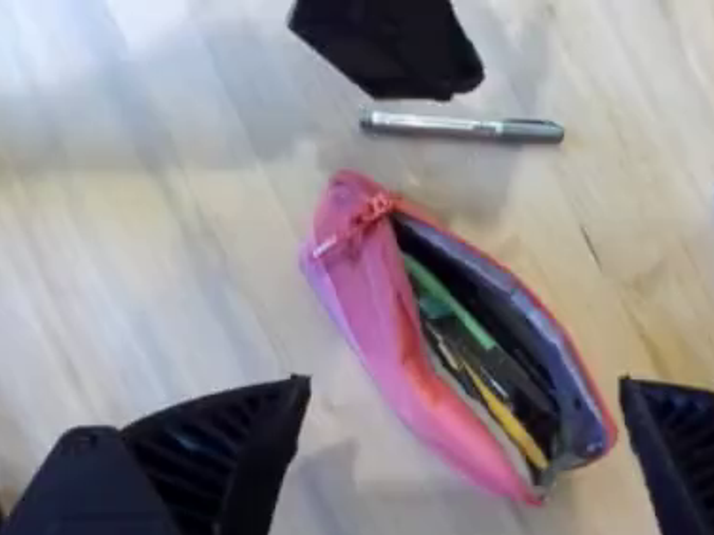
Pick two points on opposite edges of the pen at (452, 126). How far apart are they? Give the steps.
True size: about 14.0 cm
Edges: (361, 121), (562, 133)
Apparent size = sqrt((562 - 361)^2 + (133 - 121)^2) = 201 px
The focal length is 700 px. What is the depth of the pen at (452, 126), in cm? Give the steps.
Distance = focal length * true size / apparent size = 700 * 14.0 / 201 = 48.8 cm
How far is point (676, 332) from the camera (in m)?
0.49
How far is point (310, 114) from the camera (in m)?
0.47
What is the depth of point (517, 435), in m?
0.42
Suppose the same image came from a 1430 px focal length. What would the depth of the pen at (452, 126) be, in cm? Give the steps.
Distance = focal length * true size / apparent size = 1430 * 14.0 / 201 = 99.6 cm
